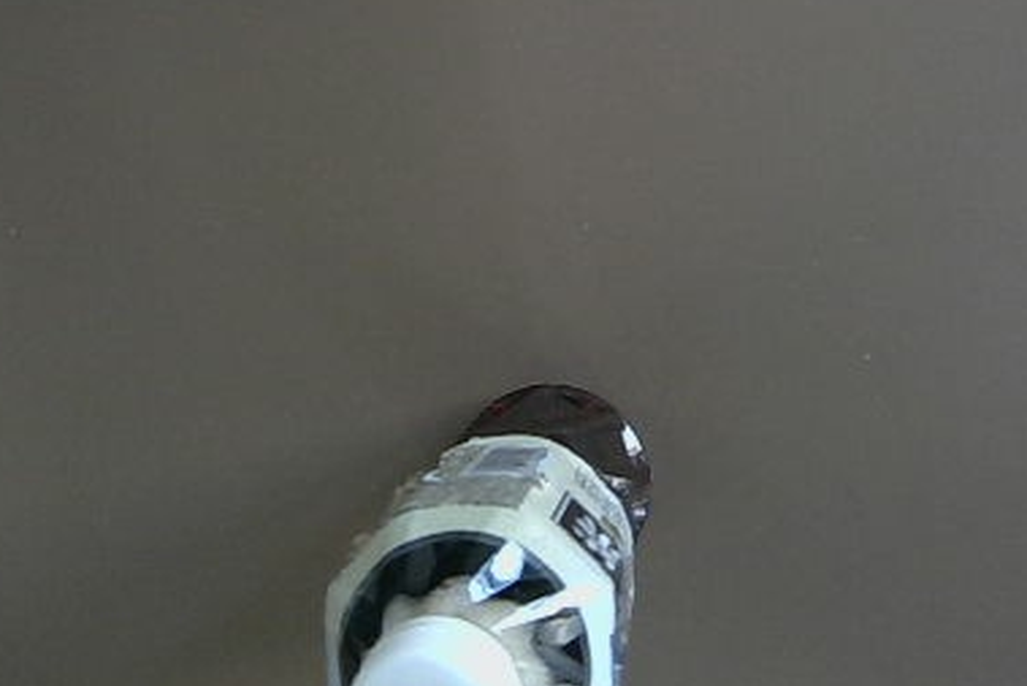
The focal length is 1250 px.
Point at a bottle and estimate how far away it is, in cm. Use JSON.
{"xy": [478, 619], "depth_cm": 23.7}
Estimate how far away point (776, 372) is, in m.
0.417
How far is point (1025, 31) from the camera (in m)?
0.410
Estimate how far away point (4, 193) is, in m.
0.451
